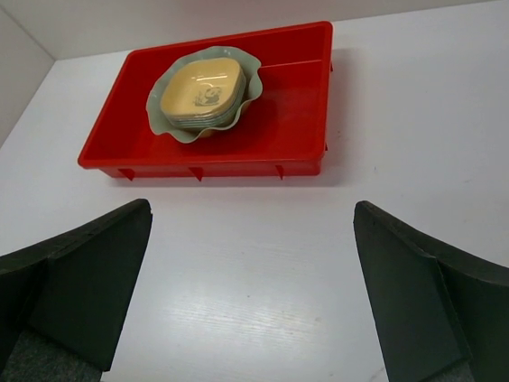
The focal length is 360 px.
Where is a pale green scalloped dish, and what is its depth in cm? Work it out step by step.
Pixel: (161, 126)
Opposite edges: (147, 113), (257, 74)
Span in the image = sqrt((257 - 147)**2 + (113 - 74)**2) = 117 px
Physical span ~ 21.3 cm
Depth = focal length * physical span / span in the image = 360 * 21.3 / 117 = 65.5 cm
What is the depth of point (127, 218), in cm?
12.5
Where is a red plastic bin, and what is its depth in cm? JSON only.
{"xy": [277, 140], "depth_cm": 60.9}
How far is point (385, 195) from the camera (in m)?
0.505
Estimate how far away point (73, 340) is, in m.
0.090
